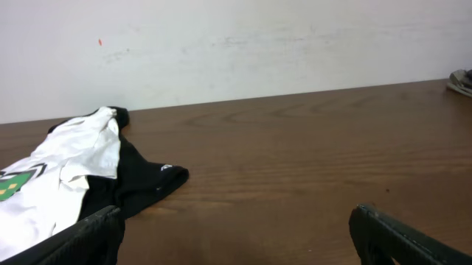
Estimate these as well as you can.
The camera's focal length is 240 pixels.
Q1. How far would my fingertips travel in a straight line to get to the white T-shirt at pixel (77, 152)? Use inches.
A1. 15.2

